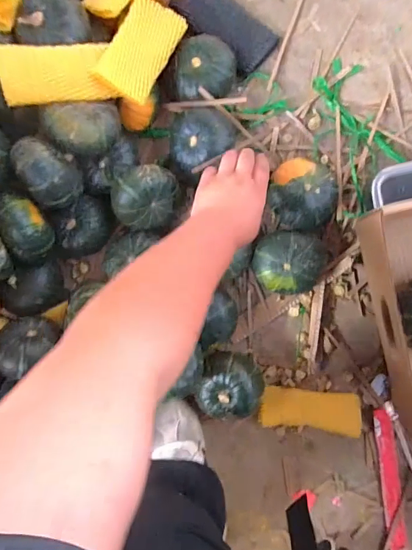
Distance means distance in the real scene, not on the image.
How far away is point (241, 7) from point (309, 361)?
534mm

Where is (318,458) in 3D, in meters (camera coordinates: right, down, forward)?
(0.171, 0.278, 0.555)

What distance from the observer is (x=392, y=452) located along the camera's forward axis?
53.8 cm

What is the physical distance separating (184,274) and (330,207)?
0.296 m

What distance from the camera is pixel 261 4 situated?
54.4cm

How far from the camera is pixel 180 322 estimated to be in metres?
0.269

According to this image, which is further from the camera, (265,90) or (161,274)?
(265,90)

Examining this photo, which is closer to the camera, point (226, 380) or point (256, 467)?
point (226, 380)

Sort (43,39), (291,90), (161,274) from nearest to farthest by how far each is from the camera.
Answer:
(161,274)
(43,39)
(291,90)

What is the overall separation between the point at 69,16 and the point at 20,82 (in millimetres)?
114

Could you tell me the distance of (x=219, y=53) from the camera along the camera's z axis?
1.663 feet

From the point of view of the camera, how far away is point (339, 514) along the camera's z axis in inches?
21.61

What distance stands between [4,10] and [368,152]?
0.507m

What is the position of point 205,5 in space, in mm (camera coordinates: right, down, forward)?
(0, -397, 540)

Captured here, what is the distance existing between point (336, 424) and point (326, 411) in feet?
0.074

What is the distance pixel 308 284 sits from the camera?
1.630ft

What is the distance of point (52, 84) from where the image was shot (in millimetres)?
440

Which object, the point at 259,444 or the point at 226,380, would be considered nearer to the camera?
the point at 226,380

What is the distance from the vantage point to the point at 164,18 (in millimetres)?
481

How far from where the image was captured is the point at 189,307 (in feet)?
0.937

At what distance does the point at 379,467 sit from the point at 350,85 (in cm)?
56.3

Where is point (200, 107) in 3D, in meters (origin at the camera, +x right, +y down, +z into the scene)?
(-0.008, -0.232, 0.504)

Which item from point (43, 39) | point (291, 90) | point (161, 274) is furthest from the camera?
point (291, 90)
